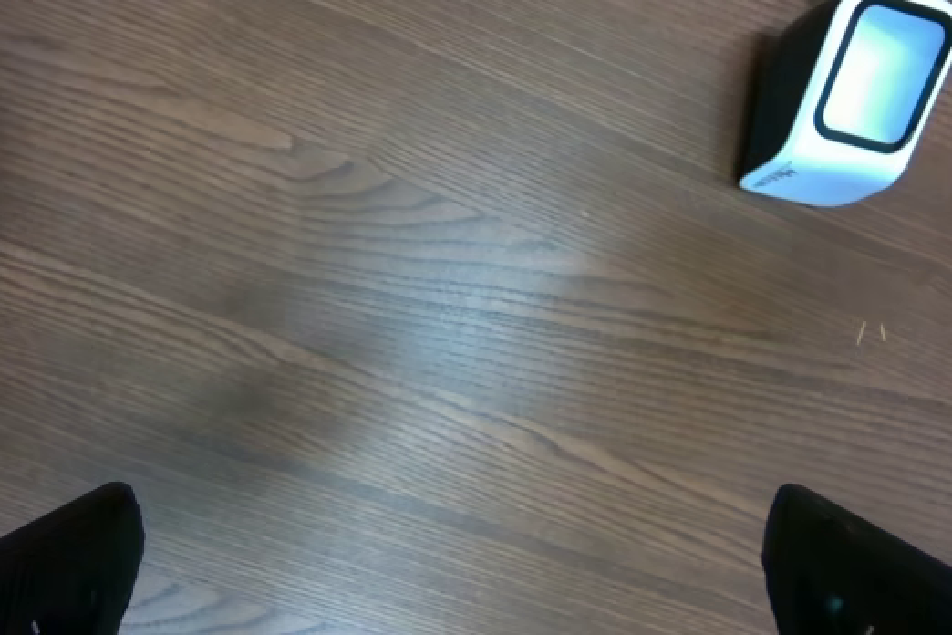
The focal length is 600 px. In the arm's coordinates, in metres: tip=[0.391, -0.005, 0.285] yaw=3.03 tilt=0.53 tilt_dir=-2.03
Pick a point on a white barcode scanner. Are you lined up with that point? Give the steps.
White barcode scanner: at (856, 68)
Going straight down, the gripper lands at: (352, 376)
Gap right in the picture ≈ 0.298 m
Gap up in the picture ≈ 0.194 m
Picture right, in the arm's axes = (cos(yaw), sin(yaw)) = (cos(3.03), sin(3.03)) = (-0.994, 0.111)
Picture up, in the arm's axes = (-sin(yaw), cos(yaw)) = (-0.111, -0.994)
Move = gap right × picture right + gap up × picture up = 0.298 × (-0.994, 0.111) + 0.194 × (-0.111, -0.994) = (-0.318, -0.160) m
New position = tip + move = (0.391, -0.005) + (-0.318, -0.160) = (0.073, -0.165) m
Length of the move = √((-0.318)² + (-0.160)²) = 0.356 m
Lined up (within 0.02 m)? 0.356 ≥ 0.02, so no
